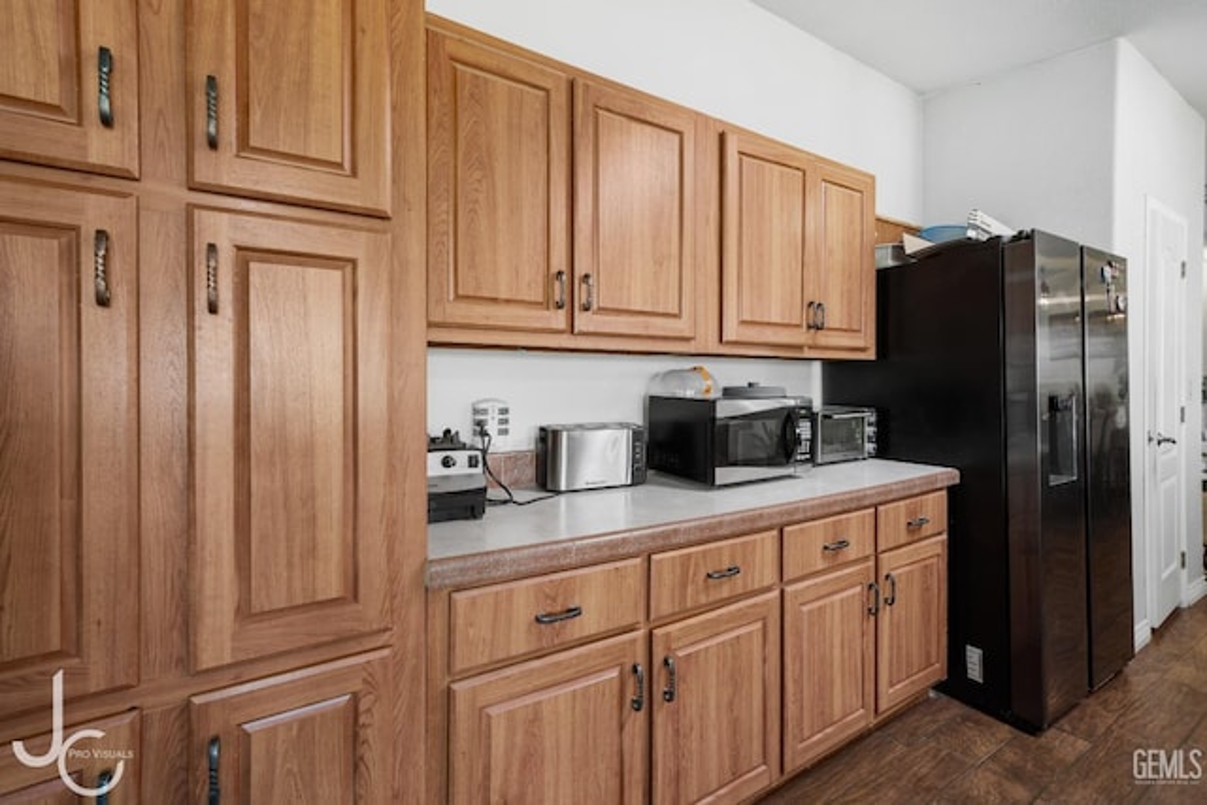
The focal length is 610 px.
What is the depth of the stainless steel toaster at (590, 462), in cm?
192.4
